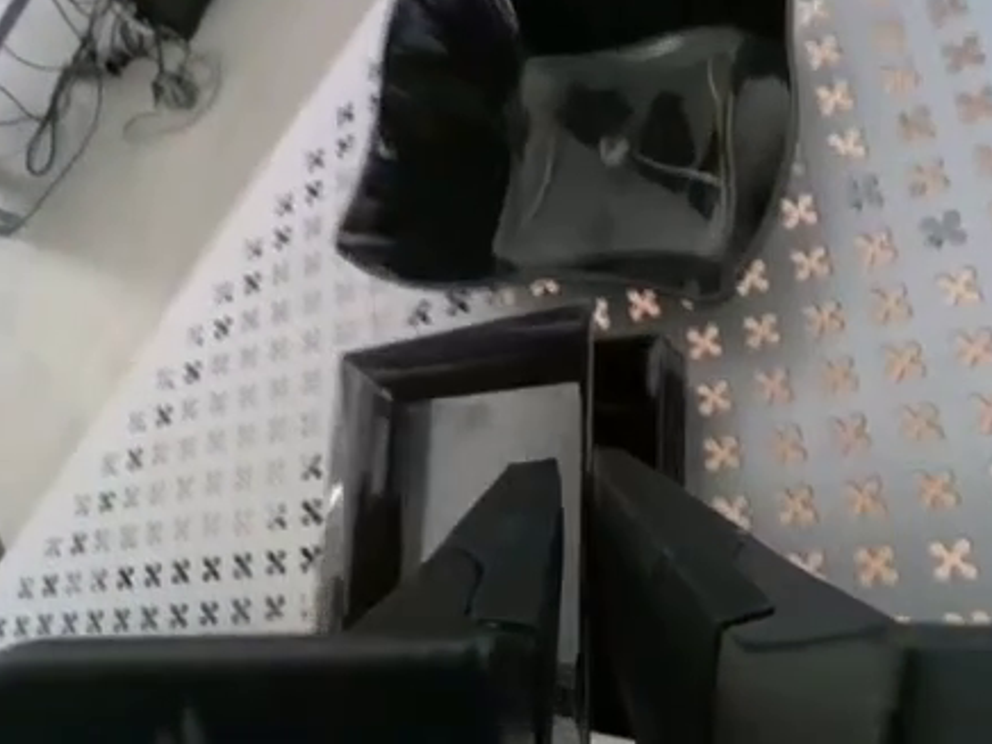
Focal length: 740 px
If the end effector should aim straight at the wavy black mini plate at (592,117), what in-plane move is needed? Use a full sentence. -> Relative to where the gripper currently aims, the wavy black mini plate at (592,117) lies 1.3 cm to the right and 4.6 cm up.
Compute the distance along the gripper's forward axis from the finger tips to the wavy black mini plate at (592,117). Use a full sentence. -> Measured along the approach axis, the fingertips are short of the wavy black mini plate at (592,117) by 8.5 cm.
